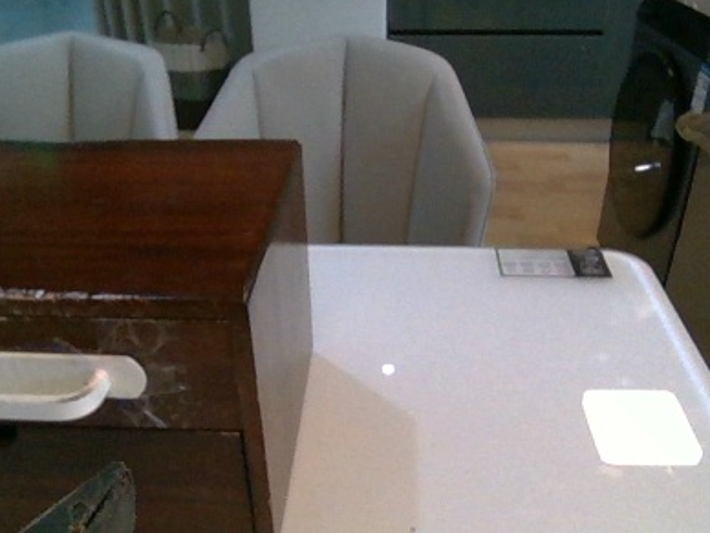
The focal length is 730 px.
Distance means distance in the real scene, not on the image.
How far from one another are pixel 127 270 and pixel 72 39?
3.216 ft

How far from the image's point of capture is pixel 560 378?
70.1 cm

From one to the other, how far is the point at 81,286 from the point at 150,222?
3.31 inches

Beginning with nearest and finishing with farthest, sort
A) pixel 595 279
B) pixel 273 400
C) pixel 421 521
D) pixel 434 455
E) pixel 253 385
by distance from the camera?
pixel 253 385
pixel 273 400
pixel 421 521
pixel 434 455
pixel 595 279

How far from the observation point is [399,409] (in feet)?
2.16

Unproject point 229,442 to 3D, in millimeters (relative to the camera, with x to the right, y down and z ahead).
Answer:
(-77, 109, 444)

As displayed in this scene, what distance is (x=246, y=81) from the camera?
118.6cm

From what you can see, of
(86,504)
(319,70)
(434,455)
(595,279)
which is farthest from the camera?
(319,70)

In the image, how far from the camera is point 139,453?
1.482ft

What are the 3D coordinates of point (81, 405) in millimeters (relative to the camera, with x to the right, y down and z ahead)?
(-150, 77, 398)

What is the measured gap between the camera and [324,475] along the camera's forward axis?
1.900 ft

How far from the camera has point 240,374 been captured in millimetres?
418

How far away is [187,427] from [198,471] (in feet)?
0.12

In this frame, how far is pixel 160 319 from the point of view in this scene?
40.4 centimetres

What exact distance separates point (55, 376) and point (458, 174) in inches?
32.31

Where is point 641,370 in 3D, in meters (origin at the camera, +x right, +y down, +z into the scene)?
(0.285, 0.104, 0.711)

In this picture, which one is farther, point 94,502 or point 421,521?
point 421,521

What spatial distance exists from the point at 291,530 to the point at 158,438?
141 mm

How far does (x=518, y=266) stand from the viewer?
0.88 m

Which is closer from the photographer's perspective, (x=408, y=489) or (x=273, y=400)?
(x=273, y=400)

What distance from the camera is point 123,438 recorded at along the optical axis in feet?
1.46

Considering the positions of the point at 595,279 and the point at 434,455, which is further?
the point at 595,279

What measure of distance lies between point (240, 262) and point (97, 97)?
952 millimetres
